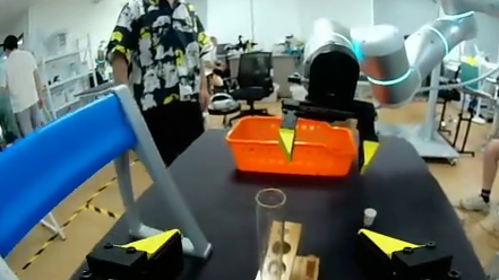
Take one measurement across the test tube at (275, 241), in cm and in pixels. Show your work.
Real size ≈ 2.1 cm
Edge pixels: (257, 243), (286, 241)
Size in the image = √((286 − 257)² + (243 − 241)²) = 29 px
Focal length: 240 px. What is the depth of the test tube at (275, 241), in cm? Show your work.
Distance from the camera = focal length × real size ÷ size in the image = 240 × 2.1 ÷ 29 = 17.4 cm
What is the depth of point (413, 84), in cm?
43.3
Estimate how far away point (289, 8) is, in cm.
456.2
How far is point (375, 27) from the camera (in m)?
0.41
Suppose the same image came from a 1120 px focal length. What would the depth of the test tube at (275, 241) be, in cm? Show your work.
Distance from the camera = focal length × real size ÷ size in the image = 1120 × 2.1 ÷ 29 = 81.1 cm
